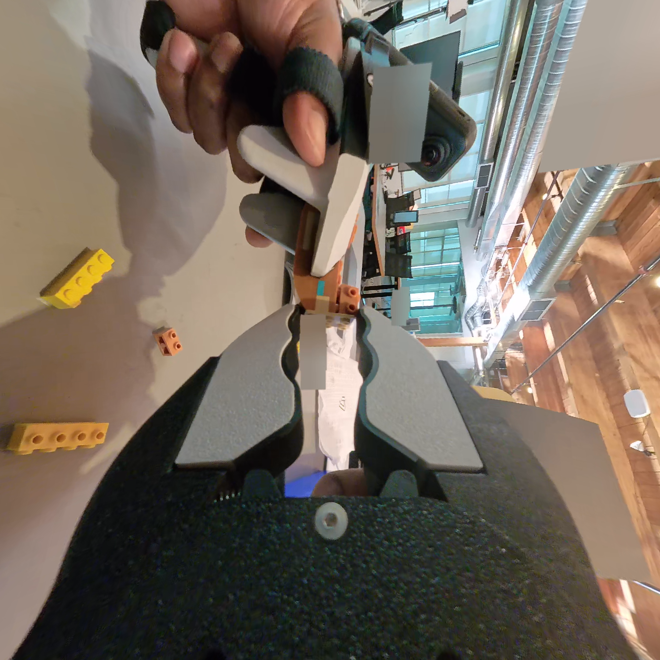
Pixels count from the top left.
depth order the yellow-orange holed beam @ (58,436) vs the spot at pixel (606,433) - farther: spot at pixel (606,433)
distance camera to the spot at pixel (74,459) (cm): 13.3
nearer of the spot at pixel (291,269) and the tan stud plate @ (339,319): tan stud plate @ (339,319)
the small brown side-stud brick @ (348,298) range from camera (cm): 13.7
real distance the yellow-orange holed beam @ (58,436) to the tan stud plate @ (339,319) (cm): 13.6
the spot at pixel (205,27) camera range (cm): 14.2
